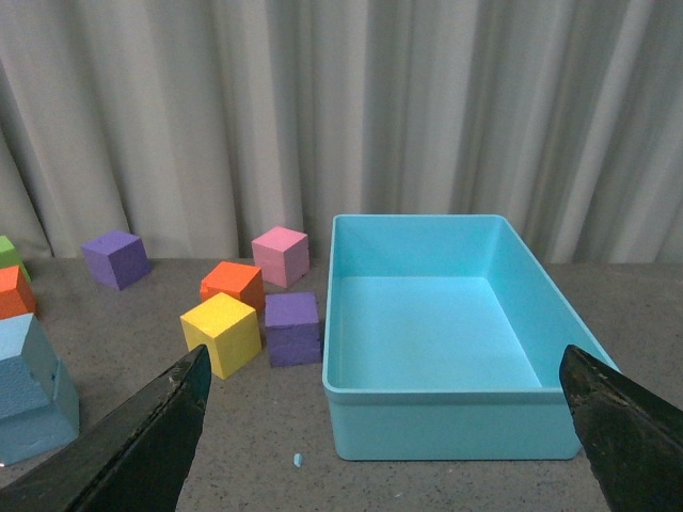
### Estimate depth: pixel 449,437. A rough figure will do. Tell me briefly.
Depth: 36 cm.

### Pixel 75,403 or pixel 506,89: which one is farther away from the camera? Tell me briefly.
Pixel 506,89, it's more distant.

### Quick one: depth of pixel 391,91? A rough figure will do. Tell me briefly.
The depth is 63 cm.

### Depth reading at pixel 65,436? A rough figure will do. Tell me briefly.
Pixel 65,436 sits about 39 cm away.

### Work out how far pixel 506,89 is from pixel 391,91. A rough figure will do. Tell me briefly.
About 17 cm apart.

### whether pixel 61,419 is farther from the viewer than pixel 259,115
No

